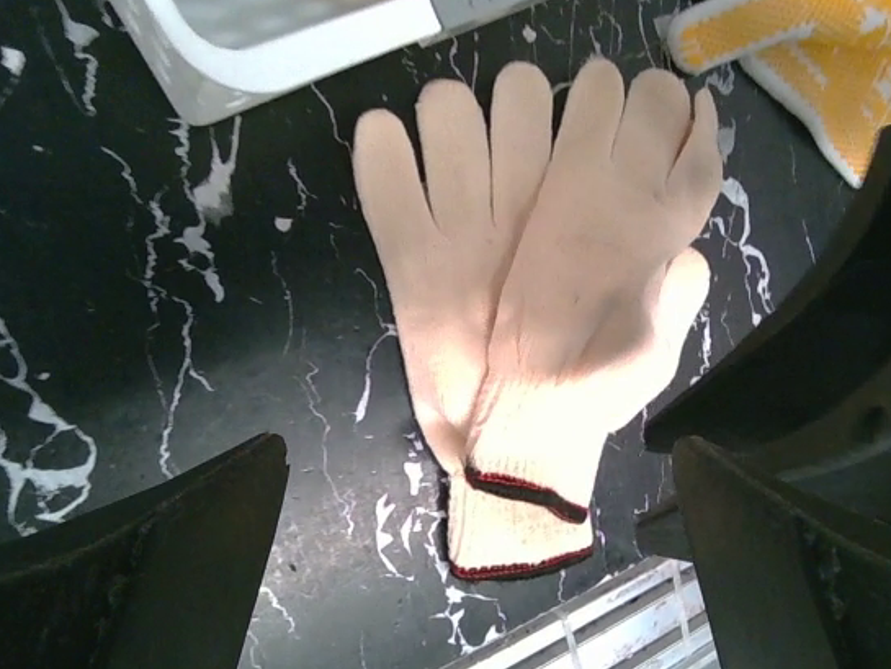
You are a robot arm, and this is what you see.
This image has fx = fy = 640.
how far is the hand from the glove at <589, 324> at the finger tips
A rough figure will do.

The gap is 120 millimeters.

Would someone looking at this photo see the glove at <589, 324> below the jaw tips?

No.

